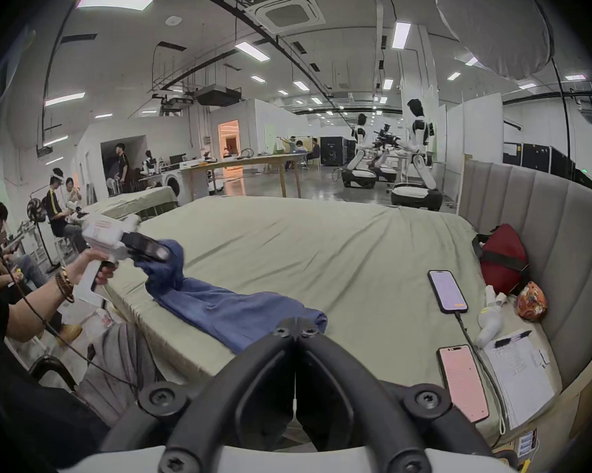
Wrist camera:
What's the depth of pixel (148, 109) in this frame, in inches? Roughly 192.7in.
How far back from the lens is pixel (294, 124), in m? The camera is 8.249m from pixel (294, 124).
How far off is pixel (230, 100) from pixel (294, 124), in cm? Best guess: 335.6cm.
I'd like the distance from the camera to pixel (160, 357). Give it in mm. Depth: 343mm.
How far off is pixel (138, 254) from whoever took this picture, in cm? Pixel (138, 254) sits about 33.1cm away.
